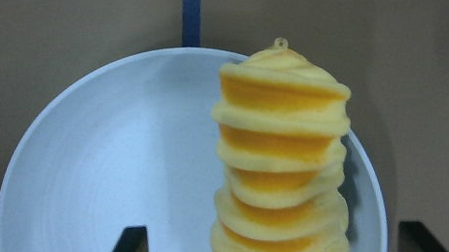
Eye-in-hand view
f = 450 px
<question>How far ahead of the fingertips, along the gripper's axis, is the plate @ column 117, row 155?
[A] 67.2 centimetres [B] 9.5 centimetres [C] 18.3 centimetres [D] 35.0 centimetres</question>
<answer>B</answer>
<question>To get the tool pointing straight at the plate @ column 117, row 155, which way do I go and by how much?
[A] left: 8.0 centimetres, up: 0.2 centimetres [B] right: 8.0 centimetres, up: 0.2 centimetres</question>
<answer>A</answer>
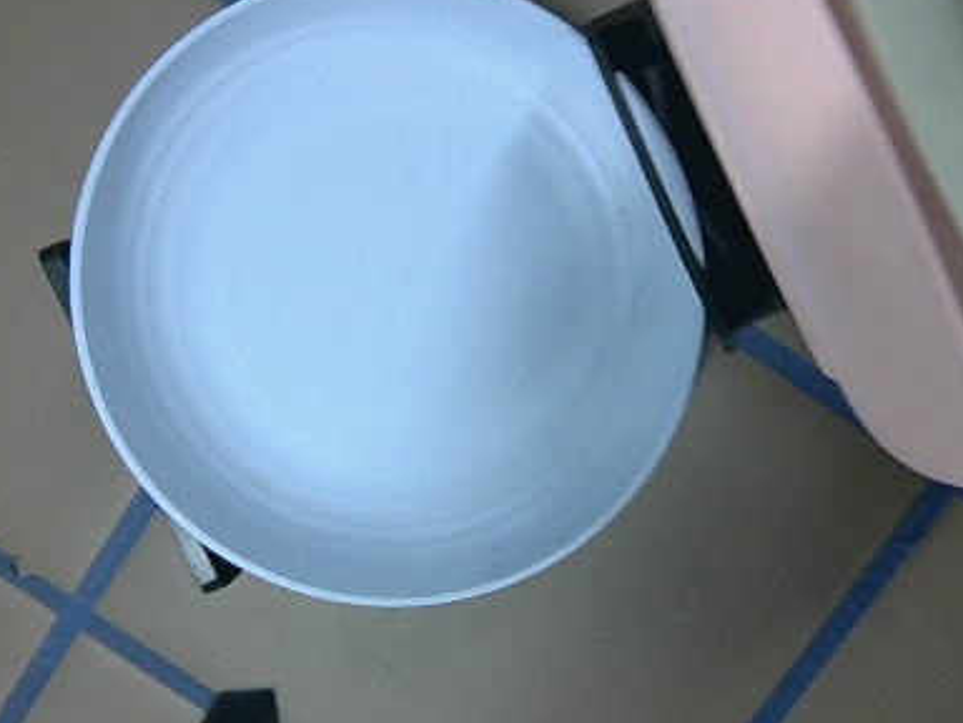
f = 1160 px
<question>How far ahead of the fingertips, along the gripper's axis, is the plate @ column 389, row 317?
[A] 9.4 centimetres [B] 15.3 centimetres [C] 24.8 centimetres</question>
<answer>C</answer>
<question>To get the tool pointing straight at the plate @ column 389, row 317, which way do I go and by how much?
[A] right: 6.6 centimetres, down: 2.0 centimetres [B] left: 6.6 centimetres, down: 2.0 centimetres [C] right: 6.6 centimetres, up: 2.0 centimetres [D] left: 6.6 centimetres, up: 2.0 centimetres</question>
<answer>D</answer>
